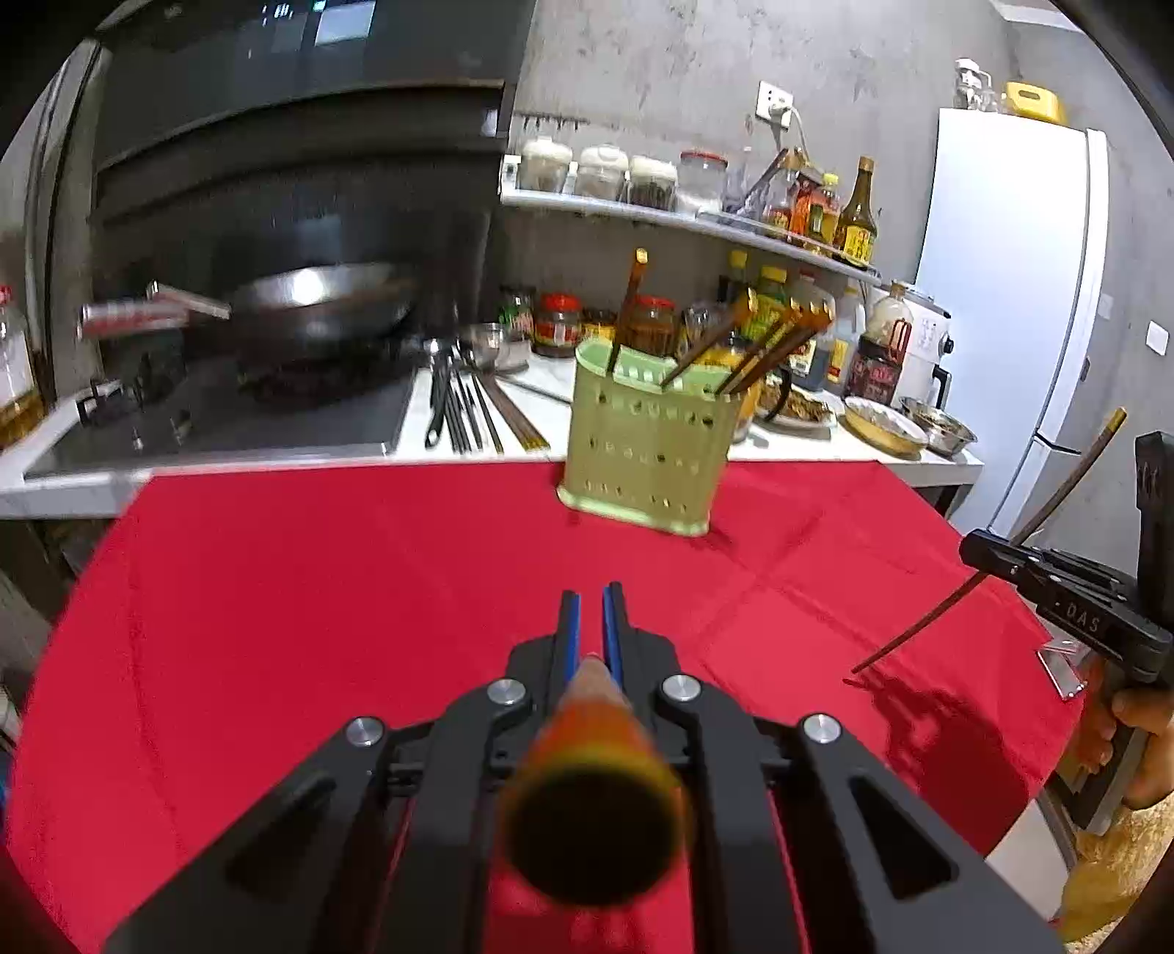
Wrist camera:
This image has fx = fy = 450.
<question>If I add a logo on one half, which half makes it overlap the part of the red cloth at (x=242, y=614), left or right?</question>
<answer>Left</answer>
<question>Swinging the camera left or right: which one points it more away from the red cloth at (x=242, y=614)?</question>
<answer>Right</answer>
